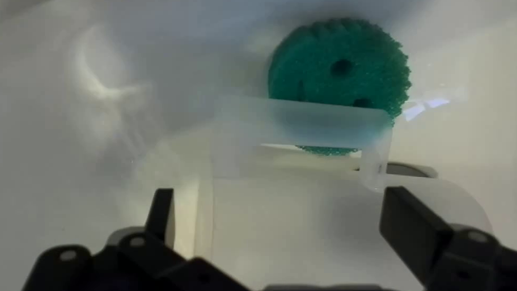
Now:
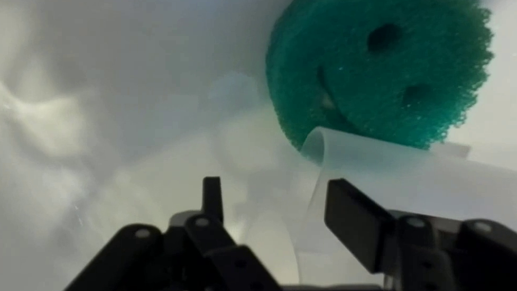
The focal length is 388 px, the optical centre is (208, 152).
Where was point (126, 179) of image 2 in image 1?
[165, 146]
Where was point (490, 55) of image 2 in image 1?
[409, 84]
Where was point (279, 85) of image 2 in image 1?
[273, 91]
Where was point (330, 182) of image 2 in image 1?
moved
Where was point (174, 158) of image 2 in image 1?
[200, 134]
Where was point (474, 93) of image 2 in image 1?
[399, 107]
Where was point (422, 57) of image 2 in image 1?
[365, 81]
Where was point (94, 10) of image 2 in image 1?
[159, 32]
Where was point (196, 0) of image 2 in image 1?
[226, 31]
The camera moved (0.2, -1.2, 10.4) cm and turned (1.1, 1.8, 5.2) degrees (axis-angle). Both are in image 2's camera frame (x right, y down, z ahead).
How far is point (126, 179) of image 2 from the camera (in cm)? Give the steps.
In image 1: (165, 146)
Lens distortion: small
With the camera's turn undone = (165, 146) rotated by (-1.1, -1.8, -5.2) degrees = (153, 158)
Parallax in x = 153 - 126 = 27 px
Pixels from centre = 153 - 208 = -55 px
Depth = (focal length × move right - pixels from centre × move ahead) / parallax = (388 × 0.2 - (-55) × 10.4) / 27 = (77.6 - (-572)) / 27 = 649.6 / 27 = 24.1 cm
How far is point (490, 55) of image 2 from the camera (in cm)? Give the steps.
In image 1: (409, 84)
Lens distortion: small
With the camera's turn undone = (409, 84) rotated by (-1.1, -1.8, -5.2) degrees = (387, 76)
Parallax in x = 387 - 490 = -103 px
Pixels from centre = 387 - 208 = 179 px
Depth = (focal length × move right - pixels from centre × move ahead) / parallax = (388 × 0.2 - 179 × 10.4) / (-103) = (77.6 - 1861.6) / (-103) = -1784 / (-103) = 17.3 cm
